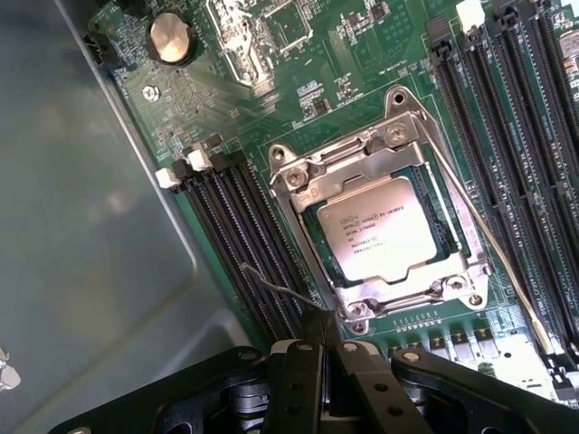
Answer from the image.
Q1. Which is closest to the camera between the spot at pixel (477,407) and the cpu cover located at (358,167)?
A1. Going with the spot at pixel (477,407).

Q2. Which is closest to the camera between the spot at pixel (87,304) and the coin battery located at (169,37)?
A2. Going with the spot at pixel (87,304).

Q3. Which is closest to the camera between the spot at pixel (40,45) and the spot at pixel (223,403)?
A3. Going with the spot at pixel (223,403).

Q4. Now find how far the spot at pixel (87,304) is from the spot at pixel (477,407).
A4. Looks like 5.0 inches.

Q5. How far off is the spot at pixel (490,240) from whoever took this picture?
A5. About 5.7 inches.

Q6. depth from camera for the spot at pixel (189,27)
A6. That's 5.9 inches.

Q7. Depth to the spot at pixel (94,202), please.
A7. I'd estimate 5.7 inches.

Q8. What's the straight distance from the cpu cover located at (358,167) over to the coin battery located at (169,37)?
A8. Around 3.9 inches, point to point.

